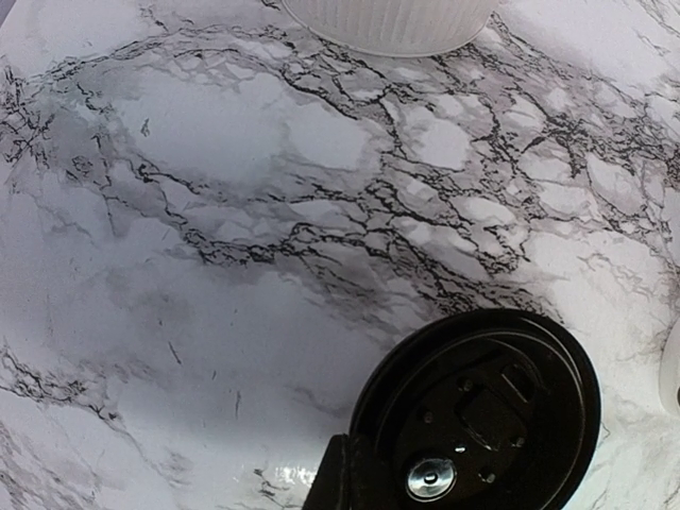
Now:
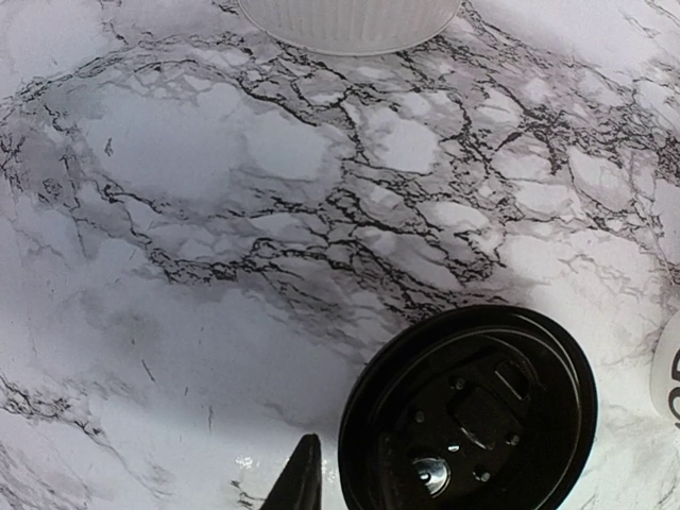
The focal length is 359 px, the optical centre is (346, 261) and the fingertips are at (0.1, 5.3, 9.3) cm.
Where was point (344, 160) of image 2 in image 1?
[383, 153]
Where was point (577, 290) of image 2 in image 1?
[594, 287]
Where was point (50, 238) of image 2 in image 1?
[77, 216]
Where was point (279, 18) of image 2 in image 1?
[325, 16]
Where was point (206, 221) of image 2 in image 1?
[245, 204]
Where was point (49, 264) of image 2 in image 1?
[74, 241]
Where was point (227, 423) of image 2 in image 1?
[255, 408]
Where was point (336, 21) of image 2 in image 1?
[379, 23]
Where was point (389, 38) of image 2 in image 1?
[426, 43]
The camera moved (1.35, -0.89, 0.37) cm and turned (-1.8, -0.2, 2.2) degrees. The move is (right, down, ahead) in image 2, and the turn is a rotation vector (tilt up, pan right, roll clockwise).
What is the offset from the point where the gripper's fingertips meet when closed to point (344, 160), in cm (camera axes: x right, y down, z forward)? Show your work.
In image 1: (383, 153)
Lens distortion: small
Without the rotation = (383, 153) rotated by (1.8, 0.2, -2.2) degrees = (380, 139)
Shift in x = 380 - 344 = 36 px
Pixels from centre = 380 - 346 = 34 px
Depth = (focal length × move right - pixels from centre × move ahead) / shift = (359 × 1.35 - 34 × 0.37) / 36 = (484.65 - 12.58) / 36 = 472.07 / 36 = 13.1 cm
Right of the camera = (x - centre x) × depth / focal length = (344 - 346) × 13.1 / 359 = -0.1 cm
Down from the camera = (y - centre y) × depth / focal length = (160 - 261) × 13.1 / 359 = -3.7 cm
Offset = (right, down, depth) - fingertips = (-0.1, -3.7, 13.1) - (0.1, 5.3, 9.3) = (-0.2, -9.0, 3.8) cm
Would the fingertips close on that exact spot? no
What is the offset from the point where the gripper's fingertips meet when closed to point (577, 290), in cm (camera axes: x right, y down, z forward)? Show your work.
In image 1: (594, 287)
Lens distortion: large, but it has little effect on this depth
Without the rotation = (594, 287) rotated by (1.8, 0.2, -2.2) degrees = (596, 266)
Shift in y = 266 - 290 = -24 px
Pixels from centre = 266 - 261 = 5 px
Depth = (focal length × move down - pixels from centre × move ahead) / shift = (359 × (-0.89) - 5 × 0.37) / (-24) = (-319.51 - 1.85) / (-24) = -321.36 / (-24) = 13.4 cm
Right of the camera ≈ 10.1 cm
Down from the camera ≈ 1.3 cm
Offset = (right, down, depth) - fingertips = (10.1, 1.3, 13.4) - (0.1, 5.3, 9.3) = (10.0, -4.0, 4.1) cm
Would the fingertips close on that exact spot? no
